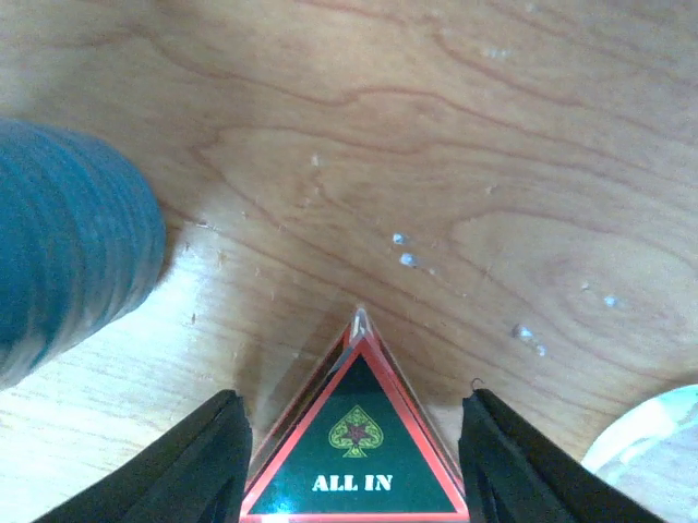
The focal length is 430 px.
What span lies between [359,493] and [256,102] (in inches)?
3.39

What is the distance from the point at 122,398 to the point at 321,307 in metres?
0.052

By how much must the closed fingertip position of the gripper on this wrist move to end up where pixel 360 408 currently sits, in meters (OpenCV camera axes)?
(0.001, -0.003, -0.005)

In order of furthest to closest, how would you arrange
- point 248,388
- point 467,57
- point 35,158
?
1. point 248,388
2. point 467,57
3. point 35,158

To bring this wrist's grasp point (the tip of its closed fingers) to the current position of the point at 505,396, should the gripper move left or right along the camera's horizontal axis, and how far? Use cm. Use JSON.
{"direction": "right", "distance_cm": 3.6}

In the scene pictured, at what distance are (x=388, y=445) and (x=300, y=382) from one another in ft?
0.078

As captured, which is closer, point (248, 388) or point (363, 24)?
point (363, 24)

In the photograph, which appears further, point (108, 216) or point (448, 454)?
point (448, 454)

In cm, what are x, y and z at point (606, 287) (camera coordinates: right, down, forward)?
(5.6, 0.6, 9.3)

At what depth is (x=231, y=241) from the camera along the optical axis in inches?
3.39

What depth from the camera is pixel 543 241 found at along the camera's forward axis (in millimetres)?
89

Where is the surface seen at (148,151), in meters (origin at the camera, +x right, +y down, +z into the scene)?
(-0.038, -0.020, 0.080)

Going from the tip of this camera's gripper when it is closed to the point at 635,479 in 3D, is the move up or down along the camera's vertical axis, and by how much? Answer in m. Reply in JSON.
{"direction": "down", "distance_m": 0.023}

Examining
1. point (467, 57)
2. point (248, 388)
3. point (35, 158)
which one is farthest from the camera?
point (248, 388)

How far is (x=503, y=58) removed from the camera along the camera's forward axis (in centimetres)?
7.6

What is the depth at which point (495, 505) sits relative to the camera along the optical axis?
0.258 feet

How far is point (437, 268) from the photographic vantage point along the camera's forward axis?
0.295ft

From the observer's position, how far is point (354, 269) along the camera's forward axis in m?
0.089

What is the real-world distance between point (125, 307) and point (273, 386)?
3.8 cm

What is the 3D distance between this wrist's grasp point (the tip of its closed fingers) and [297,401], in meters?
0.013

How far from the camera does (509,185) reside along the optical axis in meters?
0.084

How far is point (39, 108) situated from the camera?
76mm

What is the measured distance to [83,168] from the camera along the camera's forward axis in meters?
0.063

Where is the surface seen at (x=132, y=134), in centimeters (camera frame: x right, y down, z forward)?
(-4.0, -2.3, 7.8)

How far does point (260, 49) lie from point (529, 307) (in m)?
0.075

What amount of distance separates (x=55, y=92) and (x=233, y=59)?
33mm
